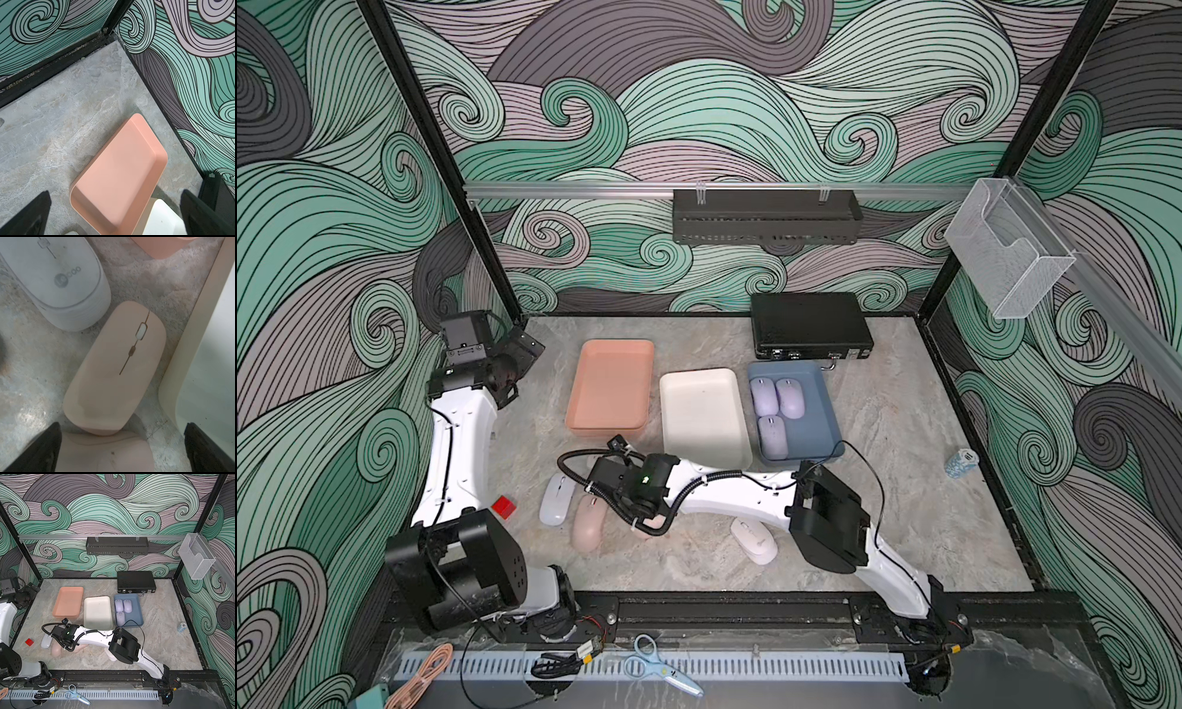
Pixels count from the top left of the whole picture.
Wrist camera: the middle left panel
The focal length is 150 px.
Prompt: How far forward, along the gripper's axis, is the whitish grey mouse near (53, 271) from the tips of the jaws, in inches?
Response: 1.9 in.

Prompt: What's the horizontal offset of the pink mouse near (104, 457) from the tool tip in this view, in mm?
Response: Left 12 mm.

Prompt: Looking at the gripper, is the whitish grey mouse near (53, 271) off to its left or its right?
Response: Left.

